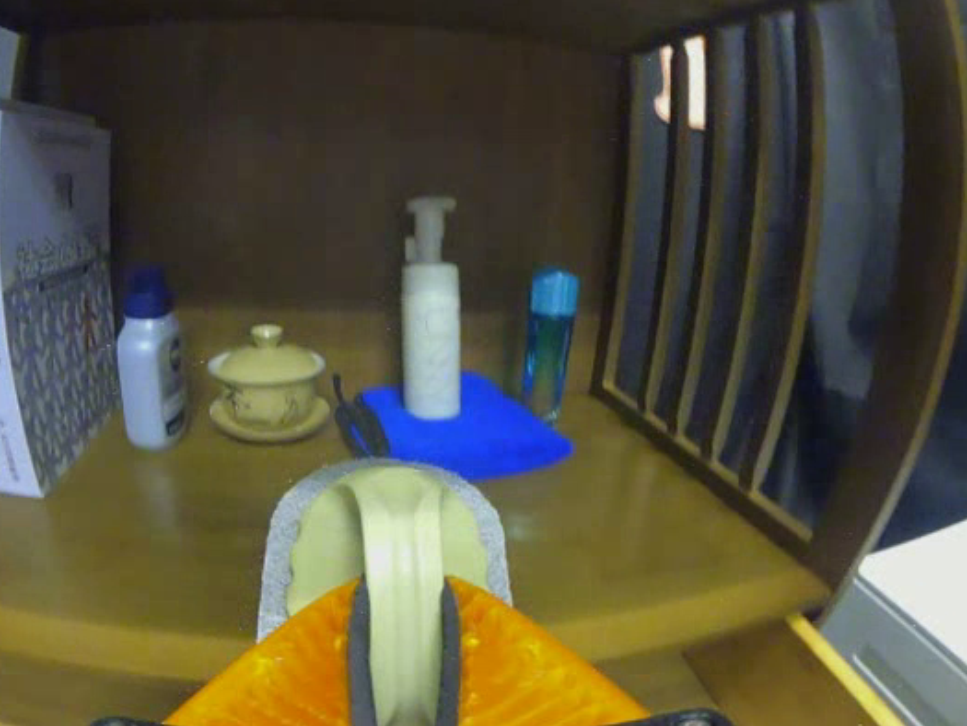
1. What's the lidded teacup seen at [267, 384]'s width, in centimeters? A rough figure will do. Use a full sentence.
The span of the lidded teacup seen at [267, 384] from edge to edge is 8 centimeters.
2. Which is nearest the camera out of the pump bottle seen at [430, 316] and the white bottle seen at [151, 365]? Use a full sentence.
Checking the pump bottle seen at [430, 316] against the white bottle seen at [151, 365], the one with less depth is the white bottle.
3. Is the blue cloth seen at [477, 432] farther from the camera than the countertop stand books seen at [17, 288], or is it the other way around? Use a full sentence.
Between the blue cloth seen at [477, 432] and the countertop stand books seen at [17, 288], the one lying at greater depth is the blue cloth.
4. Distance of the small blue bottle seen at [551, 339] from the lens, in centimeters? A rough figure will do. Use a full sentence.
In this image, the depth of the small blue bottle seen at [551, 339] is roughly 43 centimeters.
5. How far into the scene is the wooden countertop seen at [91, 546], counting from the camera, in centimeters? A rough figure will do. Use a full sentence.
Relative to the camera, the wooden countertop seen at [91, 546] sits at a depth of 27 centimeters.
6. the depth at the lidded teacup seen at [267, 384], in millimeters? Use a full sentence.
The range from the camera to the lidded teacup seen at [267, 384] is 379 millimeters.
